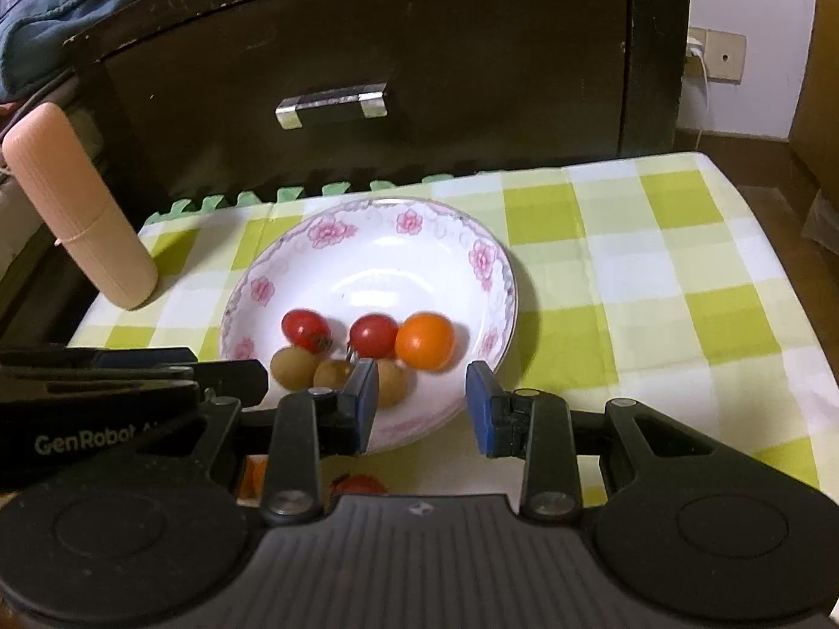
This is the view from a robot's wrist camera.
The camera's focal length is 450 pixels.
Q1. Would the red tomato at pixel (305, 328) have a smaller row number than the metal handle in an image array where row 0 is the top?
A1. no

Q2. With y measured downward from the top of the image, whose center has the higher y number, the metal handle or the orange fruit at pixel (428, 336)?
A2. the orange fruit

